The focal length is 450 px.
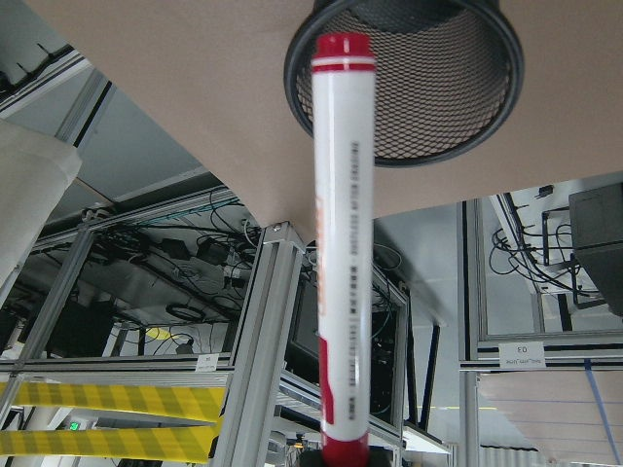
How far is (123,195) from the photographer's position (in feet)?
6.827

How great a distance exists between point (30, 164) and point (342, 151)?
0.870m

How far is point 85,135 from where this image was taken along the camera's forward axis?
0.973 m

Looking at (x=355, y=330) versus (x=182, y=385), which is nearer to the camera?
(x=355, y=330)

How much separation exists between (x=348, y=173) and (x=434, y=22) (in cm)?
19.2

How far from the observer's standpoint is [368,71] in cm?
10.1

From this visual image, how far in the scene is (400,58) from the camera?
0.817ft

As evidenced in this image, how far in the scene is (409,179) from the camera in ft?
1.249

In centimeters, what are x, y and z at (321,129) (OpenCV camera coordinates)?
(0.2, -2.4, 10.4)

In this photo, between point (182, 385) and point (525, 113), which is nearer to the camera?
point (525, 113)

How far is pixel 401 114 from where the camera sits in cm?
22.7

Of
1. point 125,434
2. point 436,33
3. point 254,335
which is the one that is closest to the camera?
point 436,33

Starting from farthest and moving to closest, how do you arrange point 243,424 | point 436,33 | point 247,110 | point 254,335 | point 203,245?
point 203,245, point 254,335, point 243,424, point 247,110, point 436,33

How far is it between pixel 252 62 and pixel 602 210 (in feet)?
4.650

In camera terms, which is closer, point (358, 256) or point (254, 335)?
point (358, 256)

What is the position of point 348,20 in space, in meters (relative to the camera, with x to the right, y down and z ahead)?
(0.021, -0.121, 0.254)

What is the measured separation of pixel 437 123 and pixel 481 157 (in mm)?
148

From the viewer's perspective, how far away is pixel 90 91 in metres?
1.026

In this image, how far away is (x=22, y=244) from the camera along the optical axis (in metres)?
0.765

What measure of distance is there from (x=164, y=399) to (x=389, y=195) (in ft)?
4.005

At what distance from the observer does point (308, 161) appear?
0.376 metres

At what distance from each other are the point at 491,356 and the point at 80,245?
1948mm

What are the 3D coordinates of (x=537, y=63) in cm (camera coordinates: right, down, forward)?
(13.9, -10.6, 27.7)
